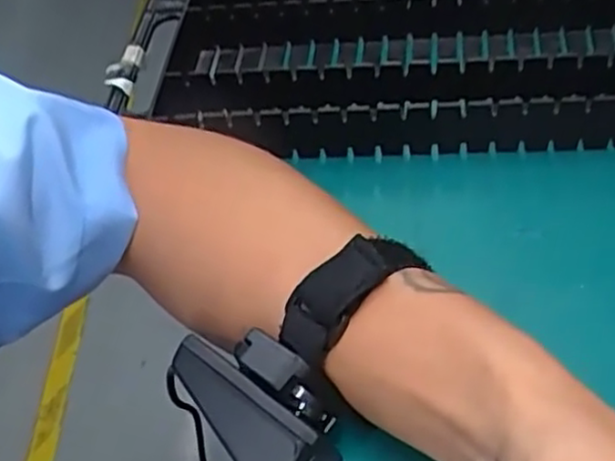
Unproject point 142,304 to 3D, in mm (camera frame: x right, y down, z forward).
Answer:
(-253, 116, 1111)

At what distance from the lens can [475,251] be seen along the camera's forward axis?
35.9cm

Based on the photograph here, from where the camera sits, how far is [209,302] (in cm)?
29.5

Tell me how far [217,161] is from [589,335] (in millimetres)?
188

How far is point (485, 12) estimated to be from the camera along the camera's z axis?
43.7cm

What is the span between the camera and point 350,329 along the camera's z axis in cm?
25.6

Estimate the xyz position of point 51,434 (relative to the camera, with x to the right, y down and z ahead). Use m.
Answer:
(-0.405, 0.325, 1.140)

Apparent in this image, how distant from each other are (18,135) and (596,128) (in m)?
0.276

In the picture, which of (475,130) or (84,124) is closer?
(84,124)

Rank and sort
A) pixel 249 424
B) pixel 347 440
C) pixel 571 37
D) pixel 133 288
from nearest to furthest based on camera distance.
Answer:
1. pixel 249 424
2. pixel 347 440
3. pixel 571 37
4. pixel 133 288

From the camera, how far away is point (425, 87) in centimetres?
39.8

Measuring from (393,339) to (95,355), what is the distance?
1029mm

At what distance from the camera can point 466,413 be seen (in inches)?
8.52

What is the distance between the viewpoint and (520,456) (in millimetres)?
191

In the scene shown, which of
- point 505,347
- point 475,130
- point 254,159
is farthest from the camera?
point 475,130

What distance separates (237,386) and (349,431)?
5.0cm

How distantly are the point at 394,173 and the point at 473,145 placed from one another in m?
0.045

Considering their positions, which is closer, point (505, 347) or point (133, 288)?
point (505, 347)

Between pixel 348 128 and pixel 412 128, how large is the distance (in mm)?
34

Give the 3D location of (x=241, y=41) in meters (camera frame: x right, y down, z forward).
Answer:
(-0.040, -0.118, 0.462)

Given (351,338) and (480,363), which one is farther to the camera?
(351,338)

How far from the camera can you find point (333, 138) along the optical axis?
390mm

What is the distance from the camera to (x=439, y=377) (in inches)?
8.92
